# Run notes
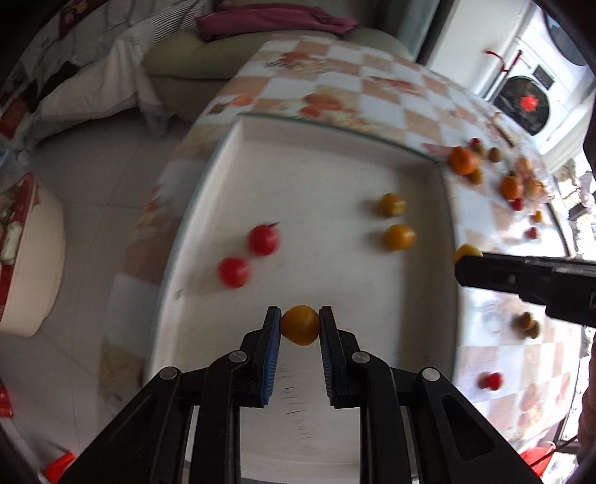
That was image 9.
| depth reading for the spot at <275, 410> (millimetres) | 134 |
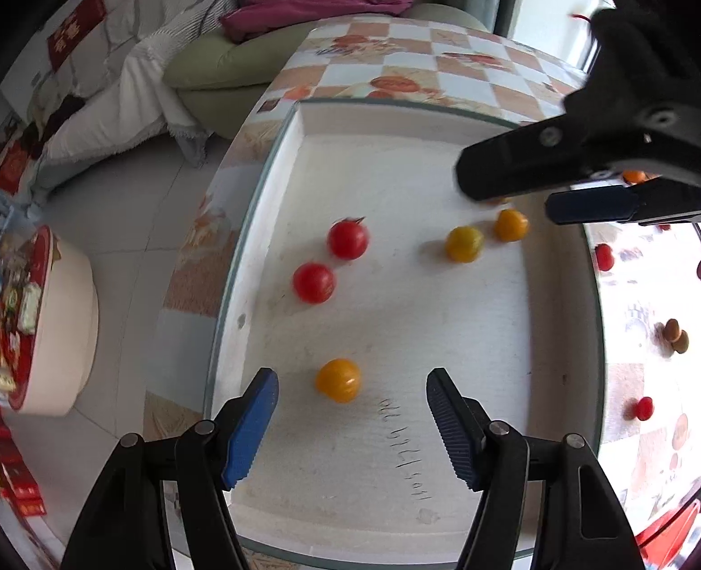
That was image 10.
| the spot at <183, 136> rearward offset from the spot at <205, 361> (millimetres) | 691 |
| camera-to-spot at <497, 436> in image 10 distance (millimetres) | 65 |
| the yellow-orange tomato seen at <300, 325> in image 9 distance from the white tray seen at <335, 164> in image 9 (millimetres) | 161 |
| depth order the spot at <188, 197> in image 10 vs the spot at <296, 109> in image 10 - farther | spot at <188, 197> in image 10 |
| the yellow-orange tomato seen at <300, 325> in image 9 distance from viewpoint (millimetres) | 110 |
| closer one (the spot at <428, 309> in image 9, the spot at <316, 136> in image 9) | spot at <428, 309> in image 9 |
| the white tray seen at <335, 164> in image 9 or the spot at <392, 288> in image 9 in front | spot at <392, 288> in image 9 |
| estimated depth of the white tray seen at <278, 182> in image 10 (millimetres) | 175 |
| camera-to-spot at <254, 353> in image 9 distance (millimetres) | 83 |
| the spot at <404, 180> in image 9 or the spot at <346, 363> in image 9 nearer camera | spot at <346, 363> in image 9 |
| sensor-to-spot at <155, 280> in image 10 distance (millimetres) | 825 |
